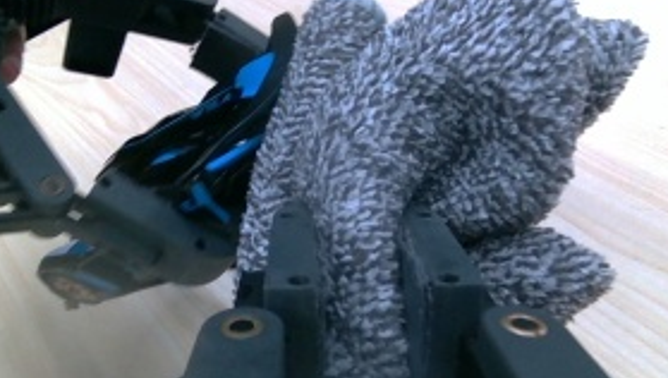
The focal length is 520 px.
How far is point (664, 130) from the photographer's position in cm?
28.7

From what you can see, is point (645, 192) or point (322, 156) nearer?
point (322, 156)

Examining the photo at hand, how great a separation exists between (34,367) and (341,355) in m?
0.226

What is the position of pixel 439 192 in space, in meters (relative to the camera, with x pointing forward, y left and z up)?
(0.098, -0.020, -0.001)

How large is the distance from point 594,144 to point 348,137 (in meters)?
0.238

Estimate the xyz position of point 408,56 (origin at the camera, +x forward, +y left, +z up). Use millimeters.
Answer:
(94, -13, 23)

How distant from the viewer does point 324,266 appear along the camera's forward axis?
0.089 metres

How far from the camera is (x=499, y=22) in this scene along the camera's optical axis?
0.298 feet

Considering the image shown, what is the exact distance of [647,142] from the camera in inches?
11.17

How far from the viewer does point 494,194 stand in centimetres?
9.5

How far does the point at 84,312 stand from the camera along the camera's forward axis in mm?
262

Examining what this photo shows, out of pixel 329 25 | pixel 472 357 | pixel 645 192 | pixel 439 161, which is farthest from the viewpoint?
pixel 645 192

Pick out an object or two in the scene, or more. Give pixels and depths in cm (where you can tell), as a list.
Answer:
- car (209, 156)
- cloth (446, 130): 9.3 cm

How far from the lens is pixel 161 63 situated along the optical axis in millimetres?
407

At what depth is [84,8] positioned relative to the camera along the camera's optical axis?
15.6 cm

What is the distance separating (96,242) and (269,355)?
0.083 m

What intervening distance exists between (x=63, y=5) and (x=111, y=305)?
0.533 feet

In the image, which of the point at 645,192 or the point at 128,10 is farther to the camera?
the point at 645,192
